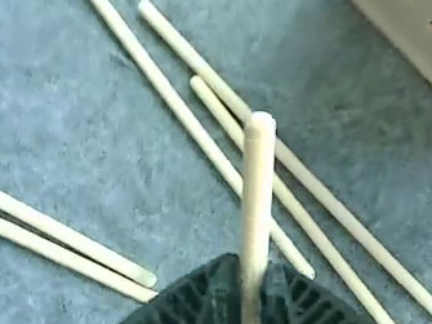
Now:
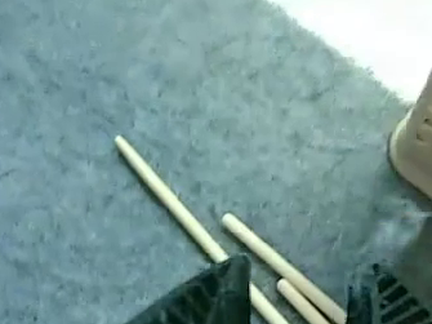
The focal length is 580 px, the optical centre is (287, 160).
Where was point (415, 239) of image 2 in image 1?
[336, 50]
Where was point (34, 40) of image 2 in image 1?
out of view
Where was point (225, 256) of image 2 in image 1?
[138, 46]
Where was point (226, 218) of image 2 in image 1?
[143, 6]
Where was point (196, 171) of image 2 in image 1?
out of view
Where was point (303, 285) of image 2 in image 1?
[217, 85]
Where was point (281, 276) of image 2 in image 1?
[195, 73]
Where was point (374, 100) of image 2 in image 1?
out of view
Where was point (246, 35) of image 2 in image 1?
out of view
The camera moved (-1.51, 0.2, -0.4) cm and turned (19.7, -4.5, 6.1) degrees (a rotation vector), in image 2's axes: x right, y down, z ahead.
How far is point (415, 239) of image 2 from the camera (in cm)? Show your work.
In image 1: (336, 50)
Lens distortion: small
Without the rotation = (336, 50) rotated by (-19.7, 4.5, -6.1) degrees = (381, 244)
Disparity in x = 381 − 415 = -34 px
Pixels from centre = 381 − 287 = 94 px
Depth = (focal length × move right − pixels from centre × move ahead) ÷ disparity = (580 × (-1.51) − 94 × (-0.4)) ÷ (-34) = (-875.8 − (-37.6)) ÷ (-34) = -838.2 ÷ (-34) = 24.7 cm
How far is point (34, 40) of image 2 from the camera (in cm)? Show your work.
In image 1: out of view, so can't triangulate
Depth by eye ≈ 28.8 cm
